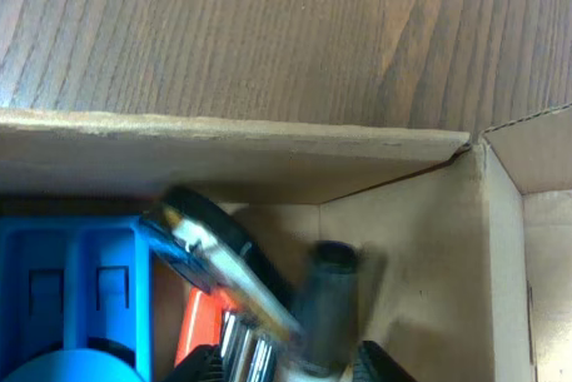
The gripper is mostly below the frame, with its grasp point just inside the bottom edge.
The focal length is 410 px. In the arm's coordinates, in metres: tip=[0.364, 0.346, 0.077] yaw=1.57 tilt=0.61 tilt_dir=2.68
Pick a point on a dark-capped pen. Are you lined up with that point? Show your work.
Dark-capped pen: at (319, 307)
Going straight down, the gripper lands at: (235, 330)
Gap right in the picture ≈ 0.021 m
Gap up in the picture ≈ 0.012 m
Picture right, in the arm's axes = (cos(yaw), sin(yaw)) = (cos(1.57), sin(1.57)) = (0.001, 1.000)
Picture up, in the arm's axes = (-sin(yaw), cos(yaw)) = (-1.000, 0.001)
Move = gap right × picture right + gap up × picture up = 0.021 × (0.001, 1.000) + 0.012 × (-1.000, 0.001) = (-0.012, 0.021) m
Goal = tip + move = (0.364, 0.346) + (-0.012, 0.021) = (0.352, 0.367) m
Length of the move = √((-0.012)² + 0.021²) = 0.024 m
Lined up (within 0.02 m)? 0.024 ≥ 0.02, so no
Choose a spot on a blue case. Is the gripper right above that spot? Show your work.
Blue case: at (64, 338)
Going straight down, the gripper lands at: (235, 330)
Gap right in the picture ≈ -0.059 m
Gap up in the picture ≈ 0.000 m
Picture right, in the arm's axes = (cos(yaw), sin(yaw)) = (cos(1.57), sin(1.57)) = (0.001, 1.000)
Picture up, in the arm's axes = (-sin(yaw), cos(yaw)) = (-1.000, 0.001)
Move = gap right × picture right + gap up × picture up = -0.059 × (0.001, 1.000) + 0.000 × (-1.000, 0.001) = (0.000, -0.059) m
Goal = tip + move = (0.364, 0.346) + (0.000, -0.059) = (0.364, 0.287) m
Length of the move = √(0.000² + (-0.059)²) = 0.059 m
Lined up (within 0.02 m)? 0.059 ≥ 0.02, so no
